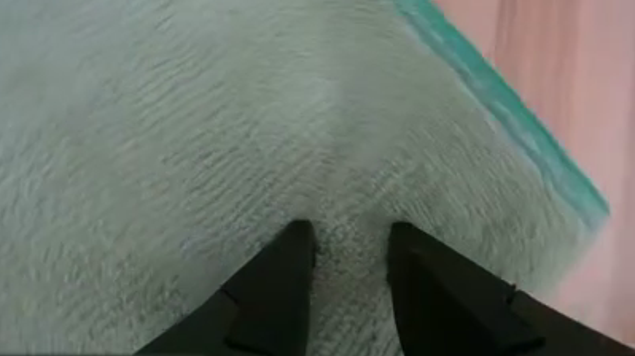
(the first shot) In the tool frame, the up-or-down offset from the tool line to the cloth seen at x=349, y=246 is 0.01 metres up.
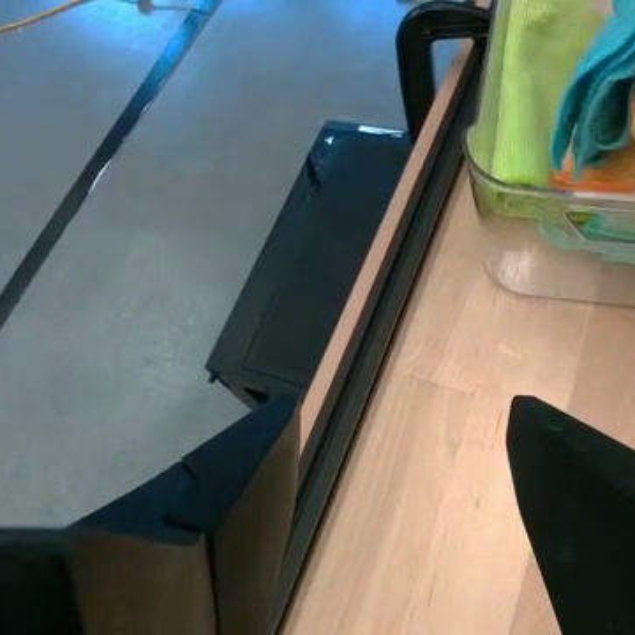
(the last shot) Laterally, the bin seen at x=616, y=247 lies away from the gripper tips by 0.12 metres right.
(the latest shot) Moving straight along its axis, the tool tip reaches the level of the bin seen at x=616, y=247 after 0.20 metres.
